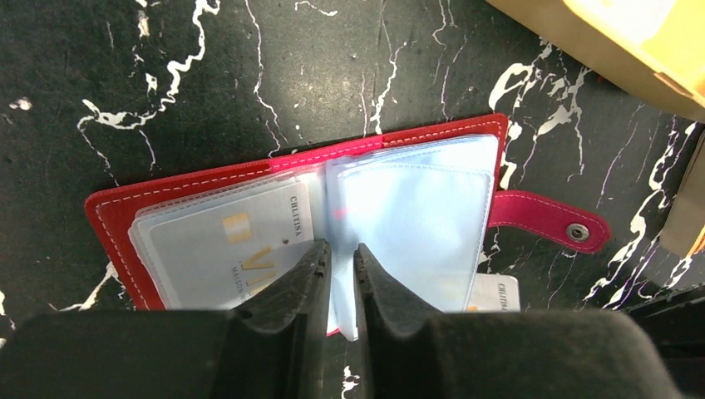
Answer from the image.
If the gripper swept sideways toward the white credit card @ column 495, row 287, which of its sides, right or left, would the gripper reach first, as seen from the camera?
left
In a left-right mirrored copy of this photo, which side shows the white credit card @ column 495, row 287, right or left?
left
